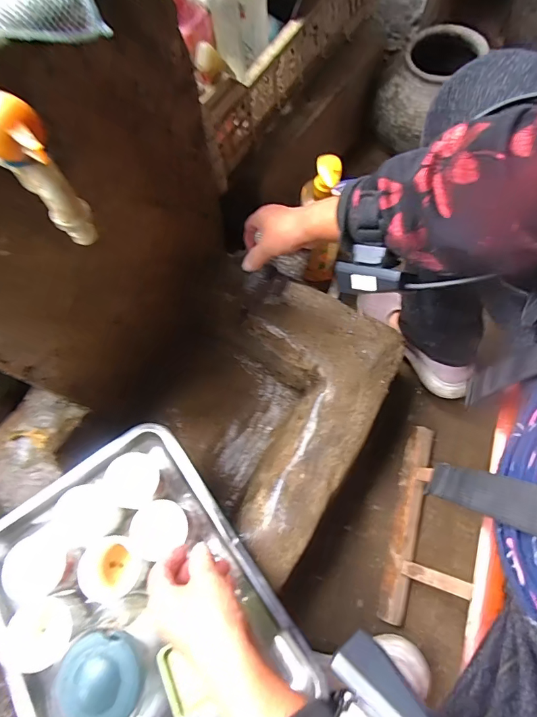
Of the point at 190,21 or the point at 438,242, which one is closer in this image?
the point at 438,242

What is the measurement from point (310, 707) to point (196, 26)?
2.257 feet

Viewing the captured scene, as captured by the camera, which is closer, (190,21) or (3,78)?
(3,78)

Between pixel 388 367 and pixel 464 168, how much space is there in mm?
359

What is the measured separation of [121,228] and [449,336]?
0.470 meters

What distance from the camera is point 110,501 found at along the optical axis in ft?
1.860

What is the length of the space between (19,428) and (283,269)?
449mm

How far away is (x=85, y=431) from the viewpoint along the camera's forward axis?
24.36 inches

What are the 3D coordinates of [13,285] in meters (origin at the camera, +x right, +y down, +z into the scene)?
(-0.238, -0.068, 0.374)

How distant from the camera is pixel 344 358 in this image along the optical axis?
24.44 inches

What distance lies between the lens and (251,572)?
0.498 m

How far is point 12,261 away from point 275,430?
0.478 m

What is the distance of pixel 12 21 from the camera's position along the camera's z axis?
0.868ft

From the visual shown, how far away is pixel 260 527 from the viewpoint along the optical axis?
557mm

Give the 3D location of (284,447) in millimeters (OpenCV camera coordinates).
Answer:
(23, 128, 609)

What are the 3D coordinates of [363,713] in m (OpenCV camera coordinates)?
(0.052, 0.196, 0.238)

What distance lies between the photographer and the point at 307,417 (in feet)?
1.978

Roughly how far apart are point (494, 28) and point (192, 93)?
3.364ft

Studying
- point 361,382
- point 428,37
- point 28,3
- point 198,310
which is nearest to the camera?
point 28,3

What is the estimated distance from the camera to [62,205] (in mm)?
260

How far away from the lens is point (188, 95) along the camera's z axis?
420mm

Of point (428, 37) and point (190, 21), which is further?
point (428, 37)

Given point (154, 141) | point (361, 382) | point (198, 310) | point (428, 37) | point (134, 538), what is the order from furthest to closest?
point (428, 37)
point (198, 310)
point (361, 382)
point (134, 538)
point (154, 141)
